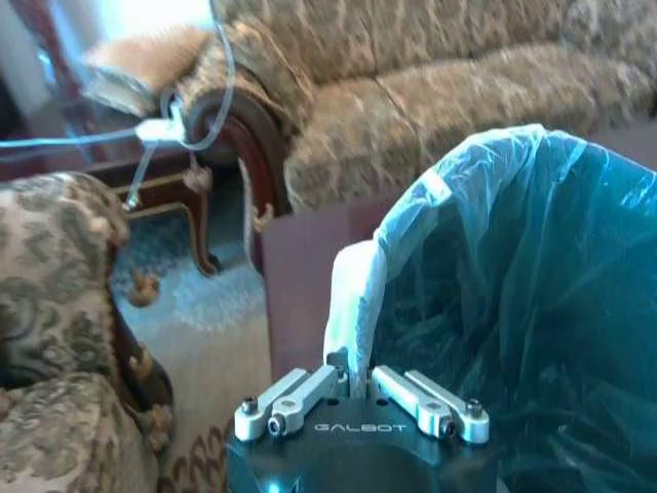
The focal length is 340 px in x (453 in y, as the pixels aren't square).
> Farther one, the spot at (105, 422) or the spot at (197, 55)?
The spot at (197, 55).
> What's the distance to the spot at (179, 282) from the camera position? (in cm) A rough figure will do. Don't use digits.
One hundred forty-seven centimetres.
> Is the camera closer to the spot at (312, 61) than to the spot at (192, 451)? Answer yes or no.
No.
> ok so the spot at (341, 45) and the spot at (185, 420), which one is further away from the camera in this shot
The spot at (341, 45).
